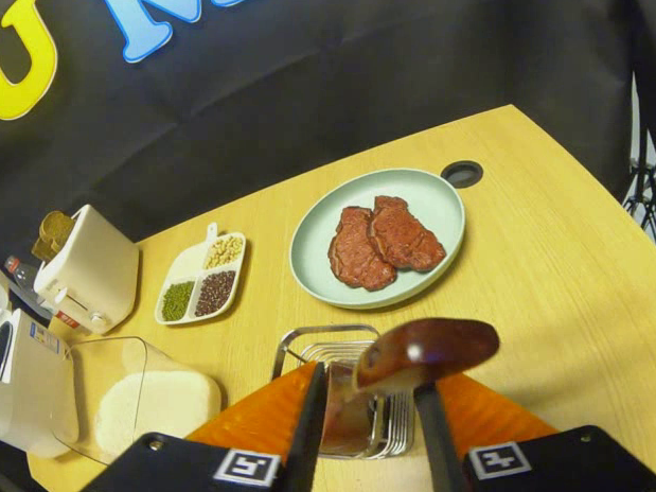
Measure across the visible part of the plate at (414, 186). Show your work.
True size ≈ 19.9 cm
Edges: (293, 273), (463, 205)
Size in pixels = sqrt((463 - 293)^2 + (273 - 205)^2) = 183 px
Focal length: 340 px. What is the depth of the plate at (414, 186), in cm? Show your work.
Depth = focal length * true size / size in pixels = 340 * 19.9 / 183 = 37.0 cm
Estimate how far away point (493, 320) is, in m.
0.26
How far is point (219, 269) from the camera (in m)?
0.43
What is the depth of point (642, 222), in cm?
62.3
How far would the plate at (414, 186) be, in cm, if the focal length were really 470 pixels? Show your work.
Depth = focal length * true size / size in pixels = 470 * 19.9 / 183 = 51.1 cm
